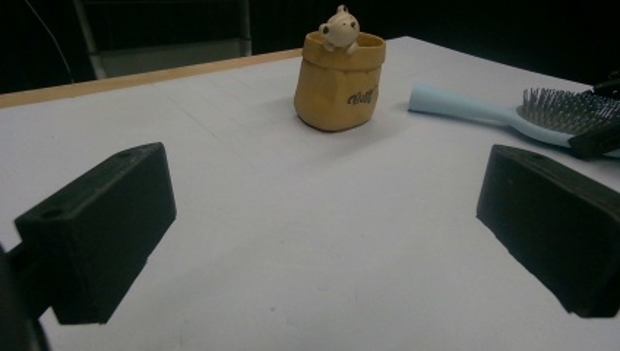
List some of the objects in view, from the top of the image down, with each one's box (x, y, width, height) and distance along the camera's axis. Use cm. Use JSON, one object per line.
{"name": "white animal figurine", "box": [319, 4, 41, 50], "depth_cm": 24.7}
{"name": "yellow pot", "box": [294, 32, 92, 100], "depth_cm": 28.0}
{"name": "light blue hairbrush", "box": [408, 85, 212, 63], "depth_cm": 32.0}

